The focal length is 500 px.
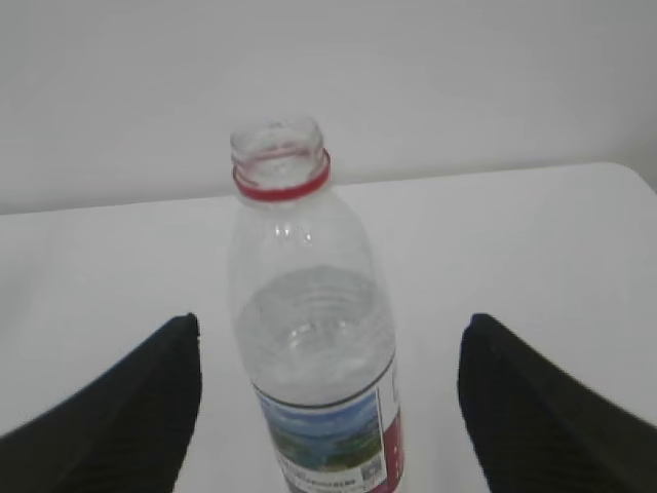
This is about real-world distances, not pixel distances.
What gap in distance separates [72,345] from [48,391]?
0.136ft

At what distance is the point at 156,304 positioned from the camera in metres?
0.42

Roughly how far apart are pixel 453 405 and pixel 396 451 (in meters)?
0.10

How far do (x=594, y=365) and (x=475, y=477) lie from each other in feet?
0.37

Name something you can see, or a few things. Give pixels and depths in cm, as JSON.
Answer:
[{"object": "bottle", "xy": [317, 421], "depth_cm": 19.0}]

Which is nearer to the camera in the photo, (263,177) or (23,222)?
(263,177)

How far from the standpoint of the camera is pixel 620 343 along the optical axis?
0.34 metres

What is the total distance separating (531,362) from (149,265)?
421mm

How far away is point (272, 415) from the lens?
198 mm

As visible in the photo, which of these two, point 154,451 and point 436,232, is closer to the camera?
point 154,451

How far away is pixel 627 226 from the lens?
428 mm

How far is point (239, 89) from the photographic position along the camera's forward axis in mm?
486

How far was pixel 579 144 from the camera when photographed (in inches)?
20.45

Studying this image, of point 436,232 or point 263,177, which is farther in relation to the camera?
point 436,232

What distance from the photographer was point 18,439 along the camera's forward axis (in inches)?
2.76

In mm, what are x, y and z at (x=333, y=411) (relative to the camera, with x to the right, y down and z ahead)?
(1, 68, 187)

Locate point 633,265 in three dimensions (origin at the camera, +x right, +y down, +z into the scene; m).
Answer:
(0.233, 0.029, 0.391)

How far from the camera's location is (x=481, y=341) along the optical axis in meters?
0.10
